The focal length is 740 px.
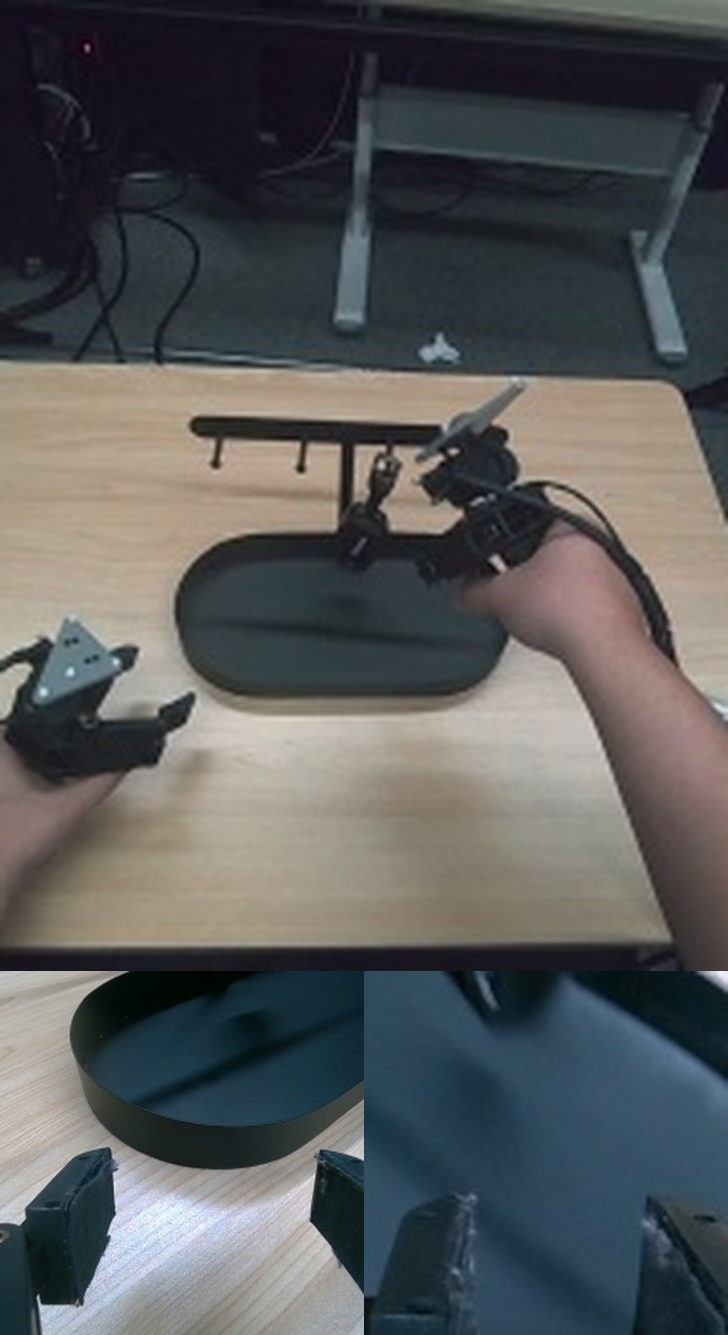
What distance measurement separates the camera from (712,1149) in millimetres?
251

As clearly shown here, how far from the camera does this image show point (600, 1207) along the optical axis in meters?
0.25

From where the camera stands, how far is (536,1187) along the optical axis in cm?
24.6

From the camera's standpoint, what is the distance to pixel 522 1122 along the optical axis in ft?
0.82

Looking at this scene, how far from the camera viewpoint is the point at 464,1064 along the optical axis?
25.2cm

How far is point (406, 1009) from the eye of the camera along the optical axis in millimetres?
255

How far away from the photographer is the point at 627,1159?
249 millimetres

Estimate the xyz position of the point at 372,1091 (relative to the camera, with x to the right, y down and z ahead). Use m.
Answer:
(-0.059, -0.020, 0.249)

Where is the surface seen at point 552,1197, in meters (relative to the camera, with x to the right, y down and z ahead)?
(0.002, 0.015, 0.246)

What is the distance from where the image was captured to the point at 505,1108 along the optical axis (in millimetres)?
250

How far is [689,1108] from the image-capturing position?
253 millimetres

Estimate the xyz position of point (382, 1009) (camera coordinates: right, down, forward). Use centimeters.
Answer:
(-5.6, -4.8, 25.4)
